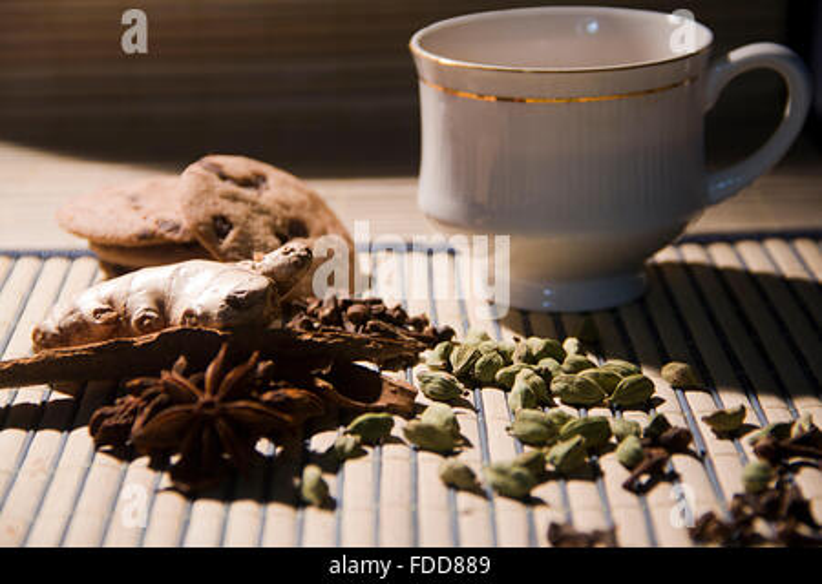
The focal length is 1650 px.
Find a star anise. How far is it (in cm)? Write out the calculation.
Location: (209, 422)
Edge pixels: (147, 453), (252, 389)
Size in pixels = √((252 - 147)² + (453 - 389)²) = 123 px
Actual size ≈ 2.8 cm
Depth = focal length · actual size / size in pixels = 1650 · 2.8 / 123 = 37.6 cm
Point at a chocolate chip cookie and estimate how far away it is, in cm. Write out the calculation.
Location: (251, 207)
Edge pixels: (181, 194), (344, 227)
Size in pixels = √((344 - 181)² + (227 - 194)²) = 166 px
Actual size ≈ 4.7 cm
Depth = focal length · actual size / size in pixels = 1650 · 4.7 / 166 = 46.7 cm
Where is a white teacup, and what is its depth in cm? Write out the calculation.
Location: (579, 139)
Edge pixels: (422, 154), (802, 117)
Size in pixels = √((802 - 422)² + (154 - 117)²) = 382 px
Actual size ≈ 9.8 cm
Depth = focal length · actual size / size in pixels = 1650 · 9.8 / 382 = 42.3 cm
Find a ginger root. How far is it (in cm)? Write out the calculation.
Location: (178, 298)
Edge pixels: (31, 334), (305, 272)
Size in pixels = √((305 - 31)² + (334 - 272)²) = 281 px
Actual size ≈ 7.0 cm
Depth = focal length · actual size / size in pixels = 1650 · 7.0 / 281 = 41.1 cm
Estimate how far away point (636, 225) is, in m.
0.424
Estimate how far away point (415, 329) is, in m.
0.432
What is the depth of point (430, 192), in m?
0.441
